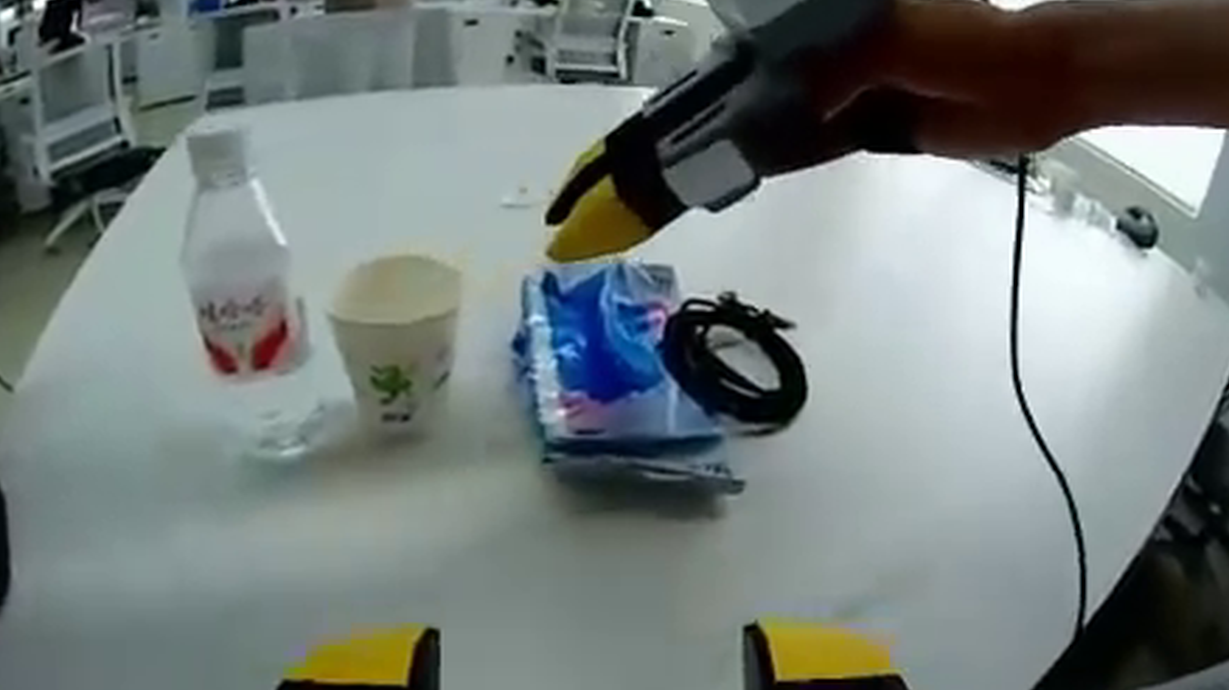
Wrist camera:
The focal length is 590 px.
What is the longest measurement of the paper cup in m?
Roughly 0.093 meters.

The paper cup or the blue plastic packet, farther from camera?
The blue plastic packet.

